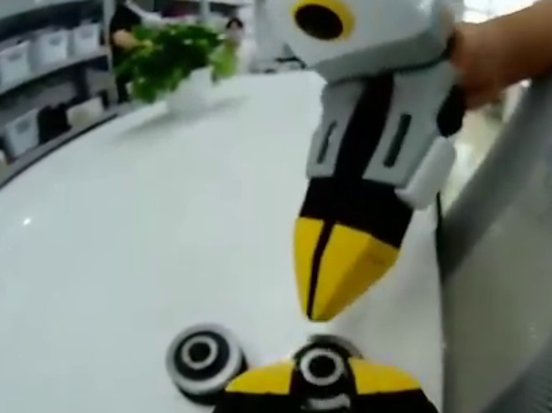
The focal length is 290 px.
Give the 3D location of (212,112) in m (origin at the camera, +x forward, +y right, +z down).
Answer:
(0.764, -0.182, -0.263)

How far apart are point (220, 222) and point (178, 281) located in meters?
0.080

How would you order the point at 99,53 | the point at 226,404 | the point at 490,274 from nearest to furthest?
1. the point at 226,404
2. the point at 490,274
3. the point at 99,53

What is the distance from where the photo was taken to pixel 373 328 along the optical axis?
0.150 metres

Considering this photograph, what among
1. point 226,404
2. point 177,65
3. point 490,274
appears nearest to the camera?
point 226,404

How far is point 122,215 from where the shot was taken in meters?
0.316

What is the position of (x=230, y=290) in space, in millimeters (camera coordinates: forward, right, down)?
(194, -33, 58)

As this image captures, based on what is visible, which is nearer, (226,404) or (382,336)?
(226,404)

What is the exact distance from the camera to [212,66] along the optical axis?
729mm

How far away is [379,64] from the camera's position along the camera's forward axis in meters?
0.121

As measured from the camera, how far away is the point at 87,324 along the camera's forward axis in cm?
17.6

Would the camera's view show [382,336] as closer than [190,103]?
Yes

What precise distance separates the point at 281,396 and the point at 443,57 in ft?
0.503

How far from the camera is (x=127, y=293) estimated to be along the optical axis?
0.662 ft

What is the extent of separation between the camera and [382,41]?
0.336ft

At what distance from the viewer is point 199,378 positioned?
0.119 m

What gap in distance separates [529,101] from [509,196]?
3.28 inches

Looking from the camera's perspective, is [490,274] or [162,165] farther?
[162,165]

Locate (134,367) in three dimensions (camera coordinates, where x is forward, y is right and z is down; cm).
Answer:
(14.4, -9.3, 9.7)

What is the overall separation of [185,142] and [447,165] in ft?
1.683

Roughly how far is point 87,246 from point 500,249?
388mm

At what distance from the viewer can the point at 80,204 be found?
1.228 feet

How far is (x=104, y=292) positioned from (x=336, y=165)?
210 mm
